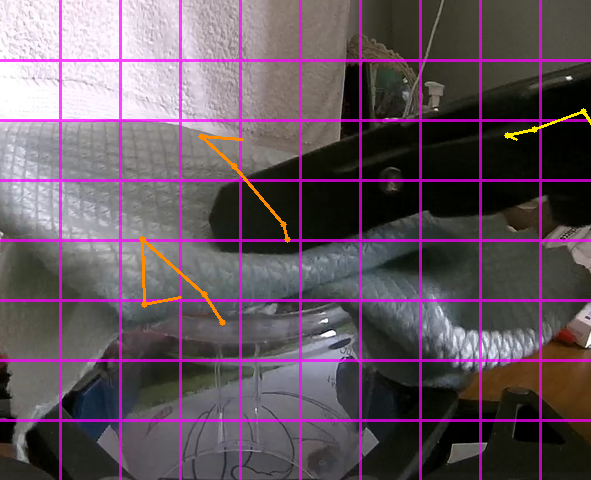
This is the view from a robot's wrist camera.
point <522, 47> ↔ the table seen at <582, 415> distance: 39.2 cm.
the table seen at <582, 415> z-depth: 20.9 cm.
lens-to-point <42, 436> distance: 6.5 cm.
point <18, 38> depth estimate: 23.1 cm.
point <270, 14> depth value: 37.0 cm.
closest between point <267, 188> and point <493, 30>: Point <267, 188>.
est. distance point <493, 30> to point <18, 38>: 49.3 cm.
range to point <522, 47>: 40.4 cm.
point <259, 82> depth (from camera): 38.9 cm.
